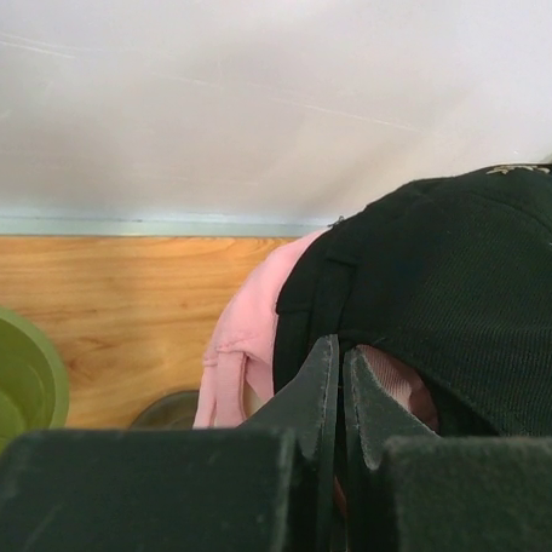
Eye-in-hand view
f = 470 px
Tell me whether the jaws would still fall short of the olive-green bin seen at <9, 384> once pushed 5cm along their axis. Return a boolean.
True
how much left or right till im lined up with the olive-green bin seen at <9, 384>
Best guess: 11.9in left.
